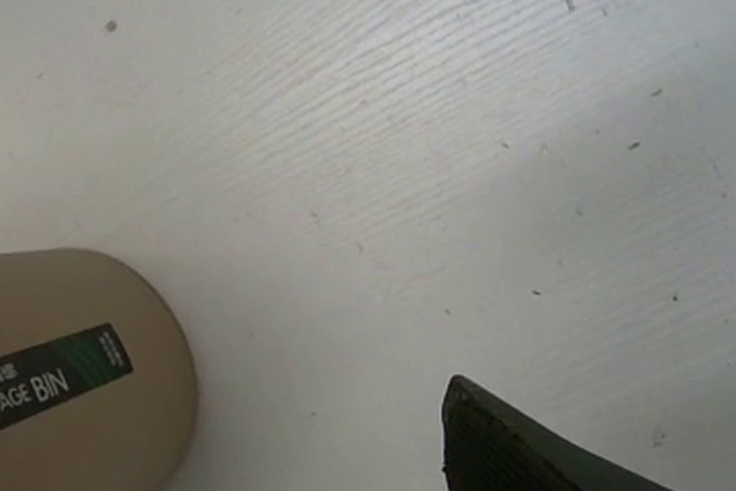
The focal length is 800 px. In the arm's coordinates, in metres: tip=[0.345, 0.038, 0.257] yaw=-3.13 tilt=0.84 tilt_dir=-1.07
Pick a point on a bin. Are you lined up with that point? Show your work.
Bin: pixel (84, 354)
Where the gripper would land if lowered straight down: (490, 262)
Offset right in the picture ≈ -0.160 m
Offset up in the picture ≈ -0.043 m
Picture right, in the arm's axes = (cos(yaw), sin(yaw)) = (cos(-3.13), sin(-3.13)) = (-1.000, -0.012)
Picture up, in the arm's axes = (-sin(yaw), cos(yaw)) = (0.012, -1.000)
Move = offset right · picture right + offset up · picture up = -0.160 · (-1.000, -0.012) + (-0.043) · (0.012, -1.000) = (0.159, 0.045) m
Target = tip + move = (0.345, 0.038) + (0.159, 0.045) = (0.504, 0.083) m
Distance to move = √(0.159² + 0.045²) = 0.165 m
Lined up (within 0.02 m)? 0.165 ≥ 0.02, so no
